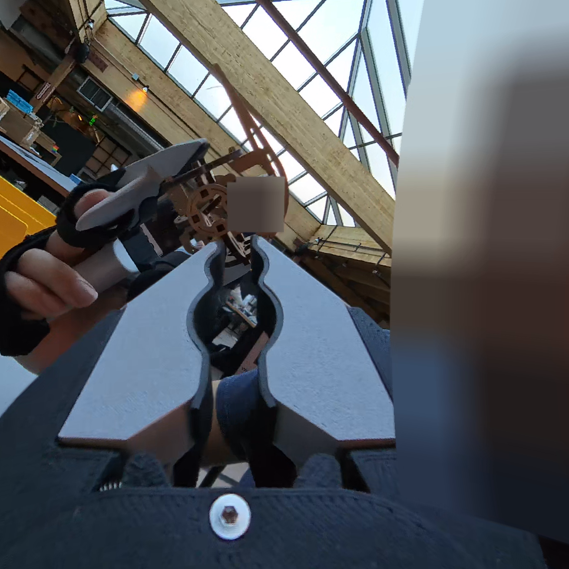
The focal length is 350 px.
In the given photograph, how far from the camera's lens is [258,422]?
1.259 feet

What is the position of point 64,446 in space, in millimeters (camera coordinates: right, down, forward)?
(-40, 30, 60)

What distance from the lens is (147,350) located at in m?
0.080

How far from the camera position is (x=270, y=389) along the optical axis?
74mm

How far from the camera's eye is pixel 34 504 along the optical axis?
0.051m

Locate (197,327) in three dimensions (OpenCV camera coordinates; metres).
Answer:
(-0.025, 0.013, 0.098)

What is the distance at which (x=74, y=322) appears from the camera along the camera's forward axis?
0.216m

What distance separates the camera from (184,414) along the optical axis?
6.9cm

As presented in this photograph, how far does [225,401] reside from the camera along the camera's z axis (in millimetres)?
403

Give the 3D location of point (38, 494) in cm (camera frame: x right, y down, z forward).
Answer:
(-4.0, 3.4, 5.3)

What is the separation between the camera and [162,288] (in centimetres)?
10.0

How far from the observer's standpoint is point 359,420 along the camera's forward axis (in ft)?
0.231
